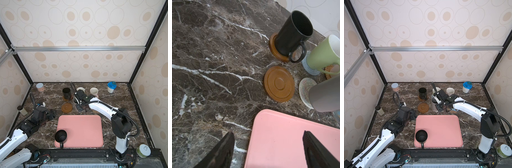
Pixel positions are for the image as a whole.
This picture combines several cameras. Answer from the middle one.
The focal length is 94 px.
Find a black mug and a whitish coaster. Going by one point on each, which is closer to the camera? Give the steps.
Black mug: pixel (292, 33), depth ~ 25.5 cm
Whitish coaster: pixel (304, 88), depth ~ 33.4 cm
Depths: 25.5 < 33.4
Answer: black mug
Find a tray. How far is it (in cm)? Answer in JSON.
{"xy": [295, 145], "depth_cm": 26.4}
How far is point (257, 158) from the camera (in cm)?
21.5
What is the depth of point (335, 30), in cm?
51.8
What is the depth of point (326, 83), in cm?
22.6
